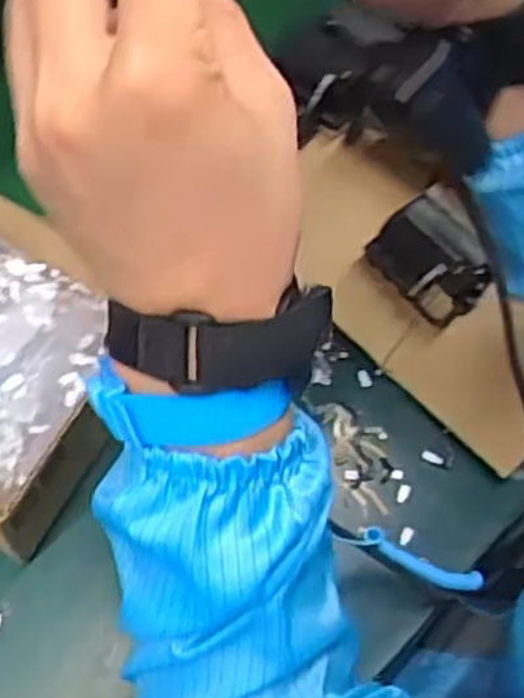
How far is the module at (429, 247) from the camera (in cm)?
51.5
